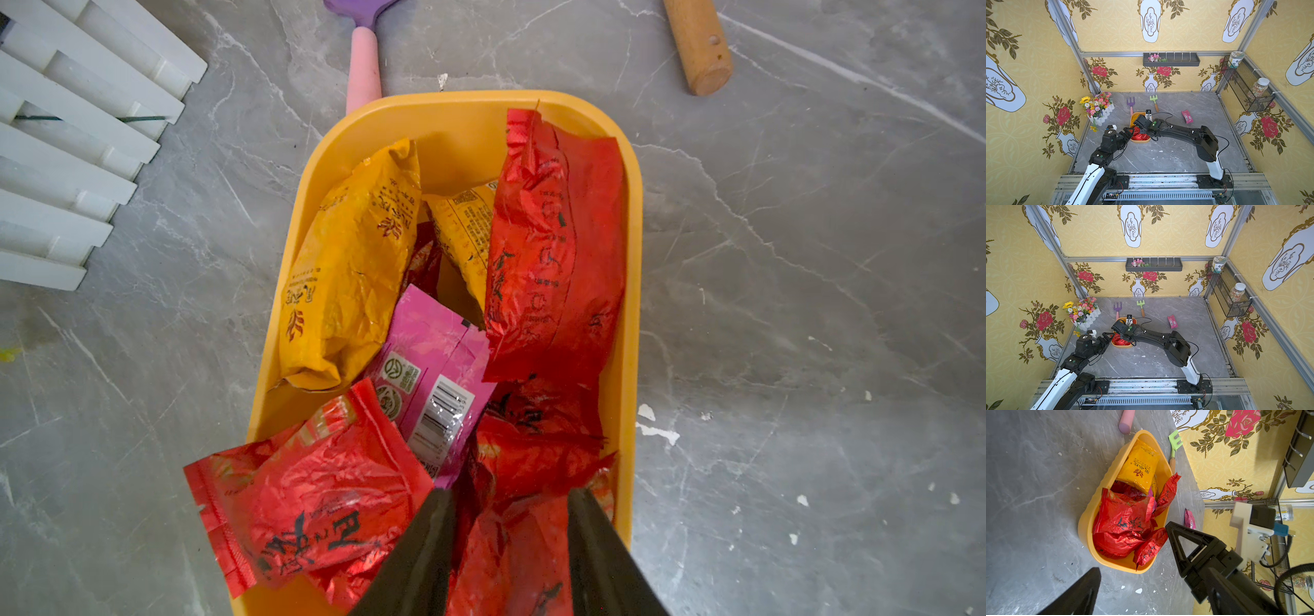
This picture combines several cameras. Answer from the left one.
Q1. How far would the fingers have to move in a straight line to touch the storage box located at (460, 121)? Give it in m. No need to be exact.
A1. 0.16 m

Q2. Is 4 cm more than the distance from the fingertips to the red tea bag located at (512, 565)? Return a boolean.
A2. True

